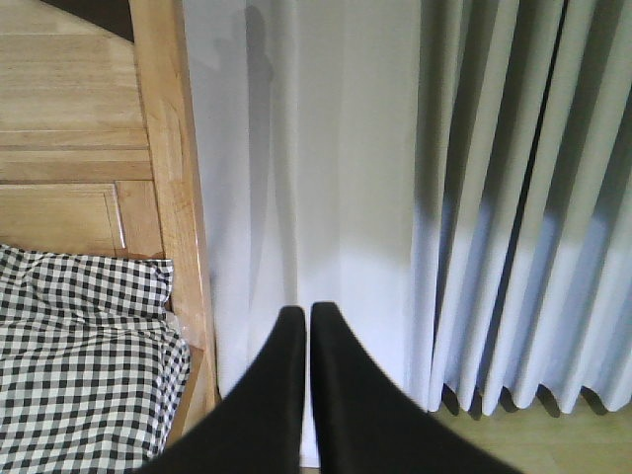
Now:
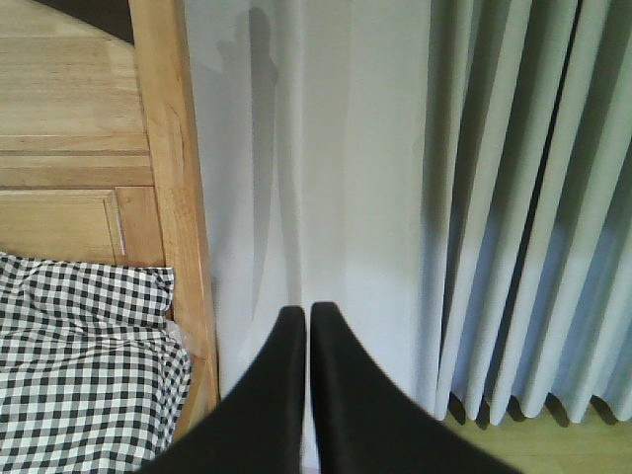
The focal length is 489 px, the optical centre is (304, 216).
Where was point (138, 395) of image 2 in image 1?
[139, 381]
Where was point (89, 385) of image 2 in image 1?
[91, 372]
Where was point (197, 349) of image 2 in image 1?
[195, 339]
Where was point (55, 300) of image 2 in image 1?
[58, 291]
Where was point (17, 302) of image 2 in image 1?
[20, 293]
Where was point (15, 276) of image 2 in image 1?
[18, 268]
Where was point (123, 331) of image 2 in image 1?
[124, 321]
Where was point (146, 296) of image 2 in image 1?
[146, 288]
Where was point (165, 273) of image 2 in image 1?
[164, 265]
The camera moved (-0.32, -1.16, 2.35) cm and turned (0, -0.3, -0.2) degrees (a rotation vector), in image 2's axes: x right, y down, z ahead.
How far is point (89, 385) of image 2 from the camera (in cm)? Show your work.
In image 1: (91, 372)
Lens distortion: small
With the camera's turn undone = (91, 372) rotated by (0, 0.3, 0.2) degrees = (93, 371)
Shift in y = 371 - 385 = -14 px
Pixels from centre = 371 - 216 = 155 px
Depth = (focal length * move down - pixels from centre * move ahead) / shift = (489 * (-1.16) - 155 * 2.35) / (-14) = (-567.24 - 364.25) / (-14) = -931.49 / (-14) = 66.5 cm
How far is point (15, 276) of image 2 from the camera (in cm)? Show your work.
In image 1: (18, 268)
Lens distortion: small
With the camera's turn undone = (18, 268) rotated by (0, 0.3, 0.2) degrees = (21, 267)
Shift in y = 267 - 276 = -9 px, too small to triangulate
Estimated depth: about 79.8 cm
